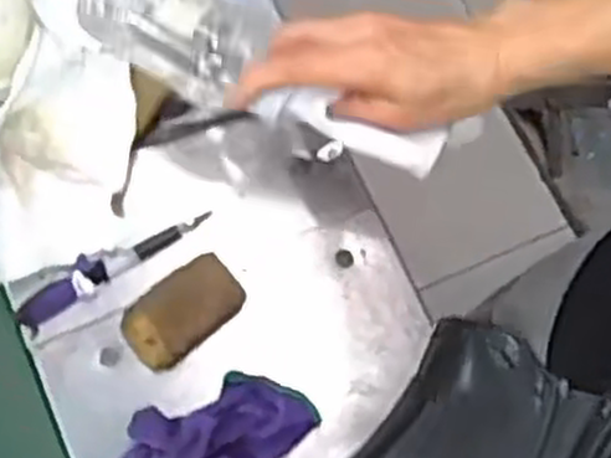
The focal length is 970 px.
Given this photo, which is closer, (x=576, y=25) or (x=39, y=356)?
(x=576, y=25)

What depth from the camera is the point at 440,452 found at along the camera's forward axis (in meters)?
0.334

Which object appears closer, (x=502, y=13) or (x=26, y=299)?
(x=502, y=13)

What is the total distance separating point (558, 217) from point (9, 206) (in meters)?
1.019

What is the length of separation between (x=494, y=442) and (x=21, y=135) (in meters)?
0.376

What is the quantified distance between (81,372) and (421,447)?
0.292 m

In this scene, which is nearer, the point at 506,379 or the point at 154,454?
the point at 506,379

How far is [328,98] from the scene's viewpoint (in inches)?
20.23

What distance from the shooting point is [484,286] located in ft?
4.702

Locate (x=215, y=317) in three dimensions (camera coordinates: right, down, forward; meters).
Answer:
(-0.054, 0.052, 0.573)

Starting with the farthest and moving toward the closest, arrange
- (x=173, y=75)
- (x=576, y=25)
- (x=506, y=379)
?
(x=173, y=75) > (x=576, y=25) > (x=506, y=379)

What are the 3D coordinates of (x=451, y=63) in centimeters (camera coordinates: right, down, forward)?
(7.4, -8.4, 50.1)

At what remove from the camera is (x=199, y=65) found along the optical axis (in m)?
0.546

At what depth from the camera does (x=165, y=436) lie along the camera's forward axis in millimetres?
520

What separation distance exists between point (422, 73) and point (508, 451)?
0.753ft

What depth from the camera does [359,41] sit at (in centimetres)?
50.9

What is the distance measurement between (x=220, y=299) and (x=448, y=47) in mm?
196

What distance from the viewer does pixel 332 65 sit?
504mm

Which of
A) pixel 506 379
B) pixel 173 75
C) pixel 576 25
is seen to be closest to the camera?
pixel 506 379

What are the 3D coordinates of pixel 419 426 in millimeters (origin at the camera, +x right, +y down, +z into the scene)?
(39, 69, 339)

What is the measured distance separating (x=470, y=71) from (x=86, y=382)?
0.283 m

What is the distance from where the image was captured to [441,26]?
1.680ft

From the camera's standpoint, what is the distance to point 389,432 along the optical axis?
13.60 inches
